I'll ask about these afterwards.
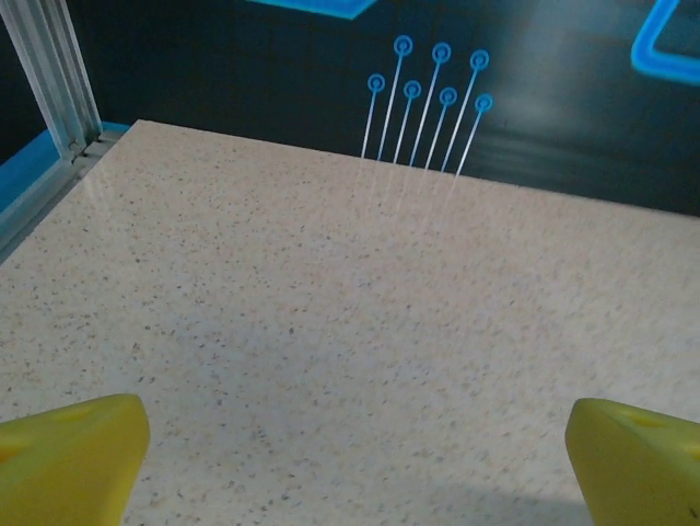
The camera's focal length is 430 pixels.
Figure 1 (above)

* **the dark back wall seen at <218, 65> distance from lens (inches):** 16.9
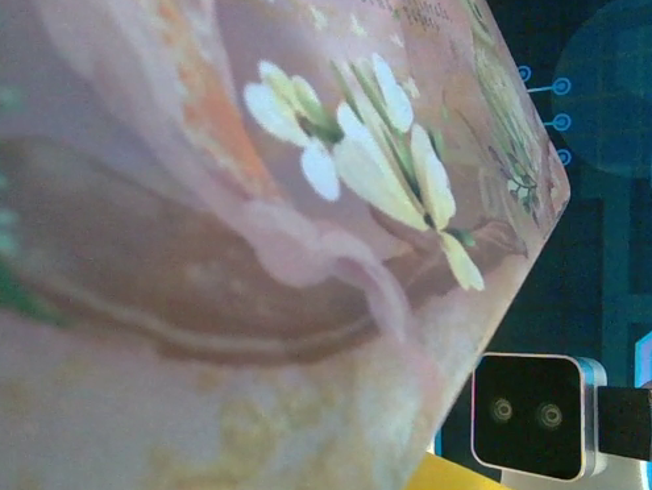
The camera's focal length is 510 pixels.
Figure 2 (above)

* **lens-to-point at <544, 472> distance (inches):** 6.7
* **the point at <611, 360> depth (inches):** 21.1
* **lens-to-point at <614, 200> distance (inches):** 20.7
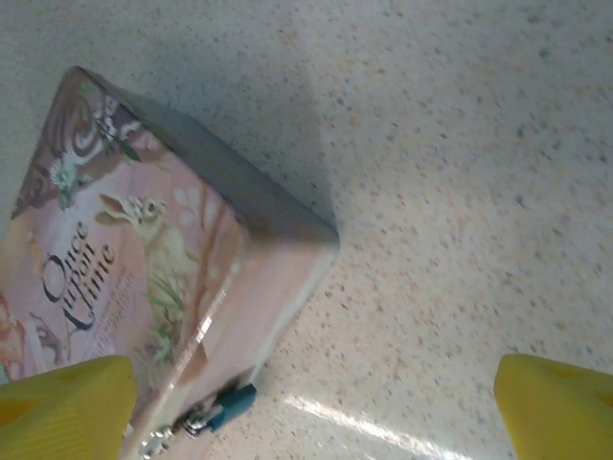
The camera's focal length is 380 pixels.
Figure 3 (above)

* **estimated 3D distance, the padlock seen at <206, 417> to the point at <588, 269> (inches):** 7.8
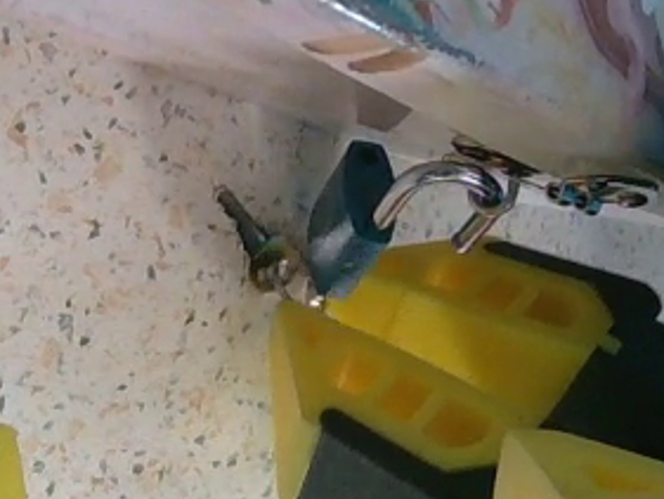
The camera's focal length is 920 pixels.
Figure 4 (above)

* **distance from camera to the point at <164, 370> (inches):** 7.5
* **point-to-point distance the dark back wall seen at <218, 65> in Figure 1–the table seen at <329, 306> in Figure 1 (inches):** 11.0
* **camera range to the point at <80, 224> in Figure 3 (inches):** 8.0
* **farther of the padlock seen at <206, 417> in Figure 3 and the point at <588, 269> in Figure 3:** padlock seen at <206, 417> in Figure 3
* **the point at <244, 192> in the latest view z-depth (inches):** 7.8
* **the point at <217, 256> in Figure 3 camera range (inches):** 5.9
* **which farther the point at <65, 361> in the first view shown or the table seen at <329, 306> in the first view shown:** table seen at <329, 306> in the first view shown
